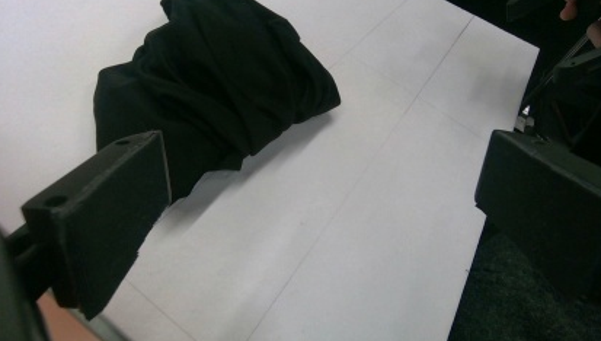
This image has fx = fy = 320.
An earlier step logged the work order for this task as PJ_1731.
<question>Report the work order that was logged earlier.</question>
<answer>The work order logged earlier was PJ_1731.</answer>
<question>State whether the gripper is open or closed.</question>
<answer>It is open.</answer>
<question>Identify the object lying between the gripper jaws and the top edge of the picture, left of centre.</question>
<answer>It is a crumpled piece of black fabric.</answer>
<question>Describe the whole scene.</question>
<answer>A gripper with two dark jaws is held over a white surface marked with thin lines. A bunched-up black fabric item lies on the surface. Past the right edge of the surface there is a dark area, with part of a hand showing in the top corner.</answer>
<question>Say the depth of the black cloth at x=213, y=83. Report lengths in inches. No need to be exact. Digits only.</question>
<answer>8</answer>
